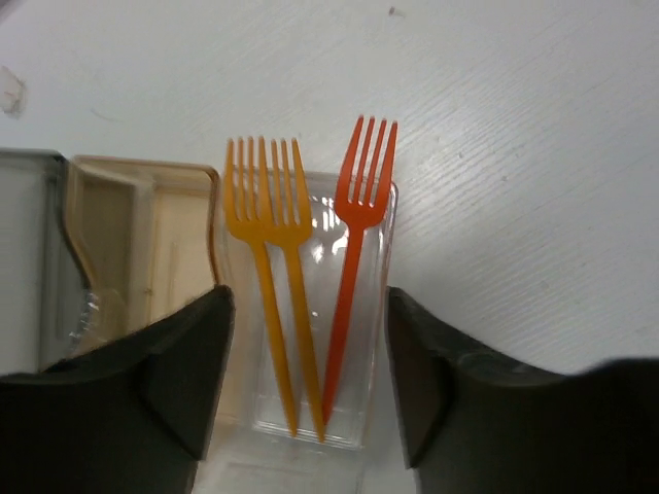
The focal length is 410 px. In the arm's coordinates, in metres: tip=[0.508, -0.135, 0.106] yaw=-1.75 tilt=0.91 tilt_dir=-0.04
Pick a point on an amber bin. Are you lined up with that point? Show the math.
Amber bin: pixel (144, 247)
Going straight down, the gripper lands at: (341, 280)
Gap right in the picture ~ -0.131 m
Gap up in the picture ~ 0.020 m
Picture right, in the arm's axes = (cos(yaw), sin(yaw)) = (cos(-1.75), sin(-1.75)) = (-0.178, -0.984)
Picture up, in the arm's axes = (-sin(yaw), cos(yaw)) = (0.984, -0.178)
Move = gap right * picture right + gap up * picture up = -0.131 * (-0.178, -0.984) + 0.020 * (0.984, -0.178) = (0.043, 0.125) m
Target = tip + move = (0.508, -0.135) + (0.043, 0.125) = (0.551, -0.010) m
Distance to move = sqrt(0.043**2 + 0.125**2) = 0.132 m
Lined up (within 0.02 m)? 0.132 >= 0.02, so no
